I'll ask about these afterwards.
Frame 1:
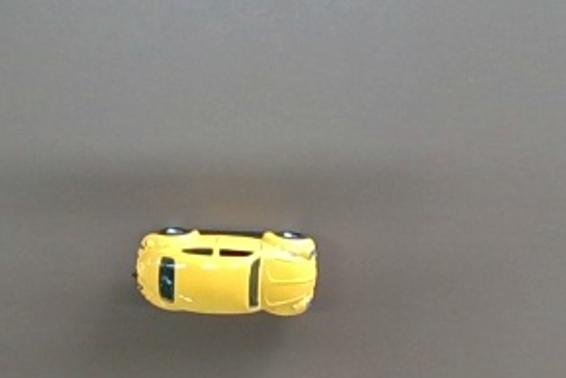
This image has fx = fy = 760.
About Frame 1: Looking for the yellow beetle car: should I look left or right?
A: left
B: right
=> A
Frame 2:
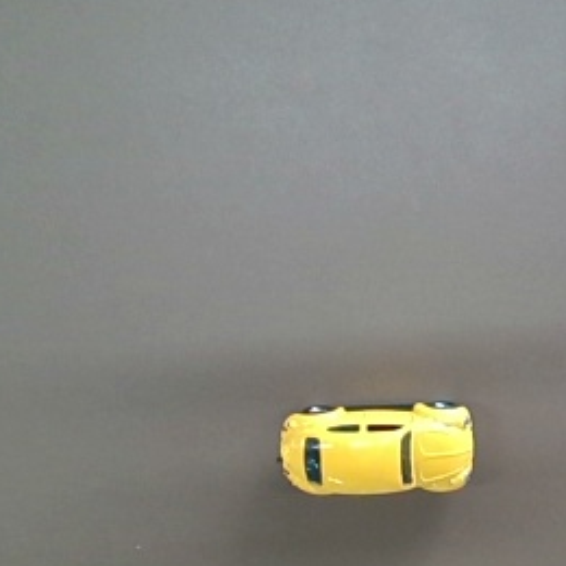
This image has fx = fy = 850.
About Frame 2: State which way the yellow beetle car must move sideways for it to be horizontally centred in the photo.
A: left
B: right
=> A
